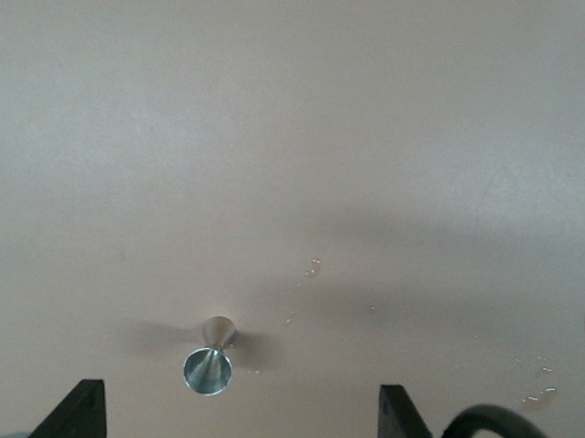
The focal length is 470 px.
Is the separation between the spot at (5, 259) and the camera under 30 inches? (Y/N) Y
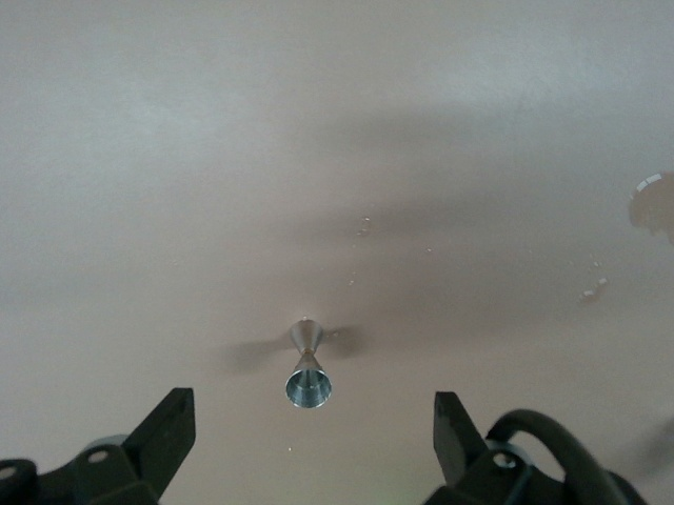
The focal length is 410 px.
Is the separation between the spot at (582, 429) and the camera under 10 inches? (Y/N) N
